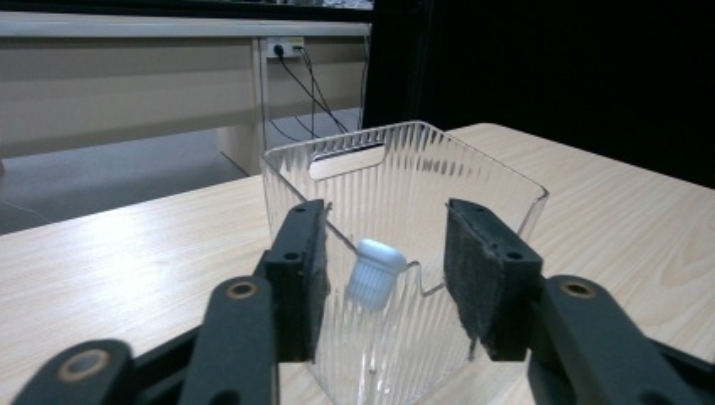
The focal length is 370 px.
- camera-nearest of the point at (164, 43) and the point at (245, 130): the point at (164, 43)
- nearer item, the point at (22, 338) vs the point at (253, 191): the point at (22, 338)
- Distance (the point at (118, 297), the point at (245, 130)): 62.3 inches
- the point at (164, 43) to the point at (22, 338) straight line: 51.9 inches
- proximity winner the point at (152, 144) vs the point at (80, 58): the point at (80, 58)
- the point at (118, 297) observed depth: 9.6 inches
